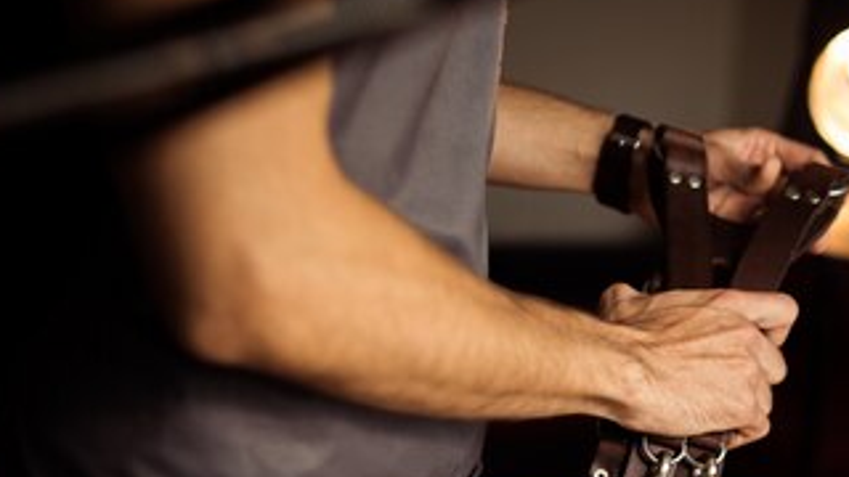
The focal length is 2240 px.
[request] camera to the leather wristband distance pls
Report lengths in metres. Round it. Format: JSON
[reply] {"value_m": 1.5}
